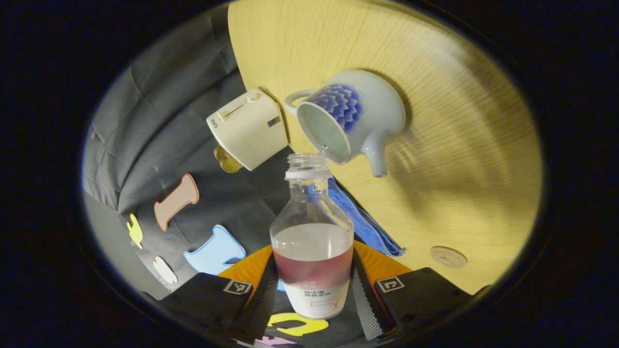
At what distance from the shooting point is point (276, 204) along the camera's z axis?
1.587 feet

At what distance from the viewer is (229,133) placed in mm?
292

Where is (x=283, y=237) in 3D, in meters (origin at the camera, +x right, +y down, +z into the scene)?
(-0.018, 0.047, 0.097)

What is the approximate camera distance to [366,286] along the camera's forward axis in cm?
6.8

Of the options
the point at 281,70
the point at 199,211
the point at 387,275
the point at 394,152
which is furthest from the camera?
the point at 199,211

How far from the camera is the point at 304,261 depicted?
8.9 cm

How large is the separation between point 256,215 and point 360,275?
17.48 inches

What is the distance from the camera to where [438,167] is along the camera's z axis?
0.394ft

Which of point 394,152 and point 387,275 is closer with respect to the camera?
point 387,275

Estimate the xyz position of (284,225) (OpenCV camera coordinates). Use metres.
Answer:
(-0.018, 0.039, 0.101)

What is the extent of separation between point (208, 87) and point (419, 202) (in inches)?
30.86

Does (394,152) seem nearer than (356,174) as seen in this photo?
Yes

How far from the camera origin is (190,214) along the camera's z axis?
440 mm

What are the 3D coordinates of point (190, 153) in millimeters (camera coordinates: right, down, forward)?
(-487, -108, 485)

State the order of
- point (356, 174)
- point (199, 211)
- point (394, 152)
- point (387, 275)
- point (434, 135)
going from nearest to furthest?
point (387, 275) < point (434, 135) < point (394, 152) < point (356, 174) < point (199, 211)

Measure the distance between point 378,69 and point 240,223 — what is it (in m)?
0.546

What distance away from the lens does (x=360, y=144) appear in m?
0.101

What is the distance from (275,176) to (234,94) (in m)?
0.466

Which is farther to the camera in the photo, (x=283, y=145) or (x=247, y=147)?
(x=283, y=145)

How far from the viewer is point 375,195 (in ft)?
0.917

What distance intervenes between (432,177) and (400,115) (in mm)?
97

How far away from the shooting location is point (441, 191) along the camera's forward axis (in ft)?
0.442

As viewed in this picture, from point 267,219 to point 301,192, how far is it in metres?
0.413
